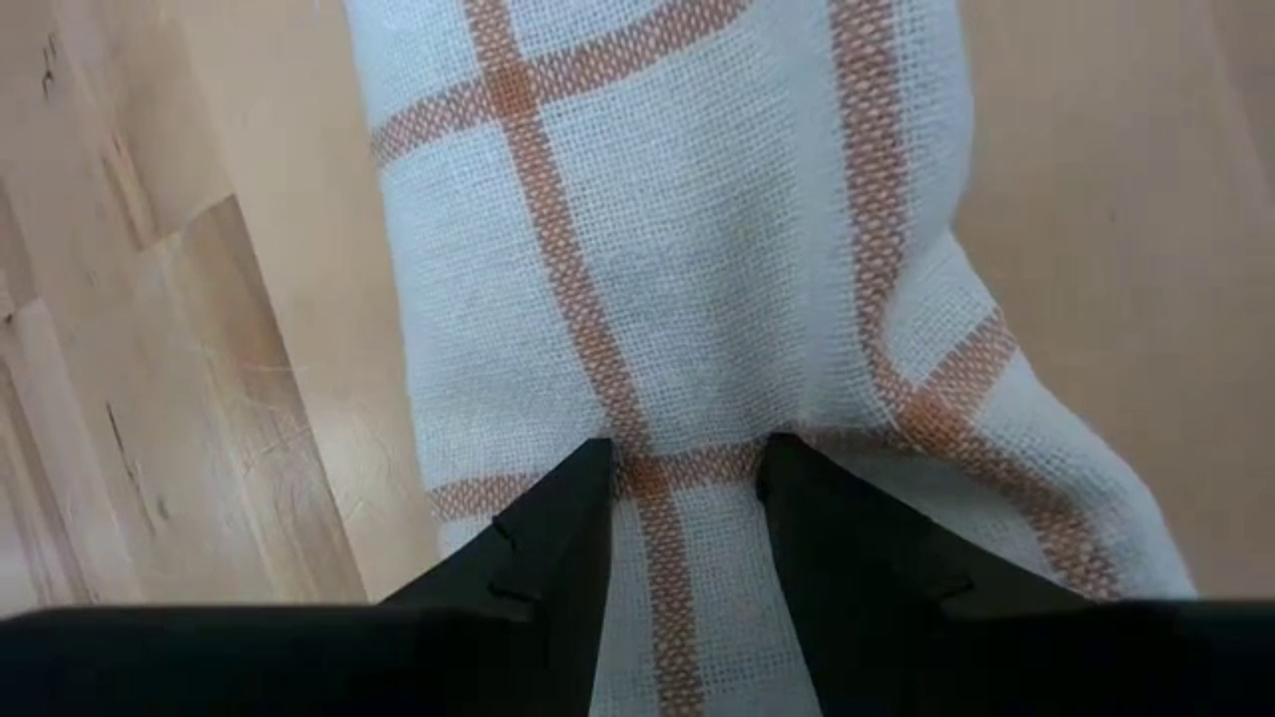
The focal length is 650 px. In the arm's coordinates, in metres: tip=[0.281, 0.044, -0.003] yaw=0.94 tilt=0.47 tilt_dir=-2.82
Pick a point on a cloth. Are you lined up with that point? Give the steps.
Cloth: pixel (670, 162)
Spot straight below the gripper: (701, 465)
Offset right in the picture ~ -0.005 m
Offset up in the picture ~ 0.051 m
Picture right, in the arm's axes = (cos(yaw), sin(yaw)) = (cos(0.94), sin(0.94)) = (0.590, 0.808)
Picture up, in the arm's axes = (-sin(yaw), cos(yaw)) = (-0.808, 0.590)
Move = offset right * picture right + offset up * picture up = -0.005 * (0.590, 0.808) + 0.051 * (-0.808, 0.590) = (-0.044, 0.026) m
New position = tip + move = (0.281, 0.044) + (-0.044, 0.026) = (0.237, 0.070) m
Distance to move = sqrt((-0.044)**2 + 0.026**2) = 0.051 m
Lined up (within 0.02 m)? 0.051 >= 0.02, so no
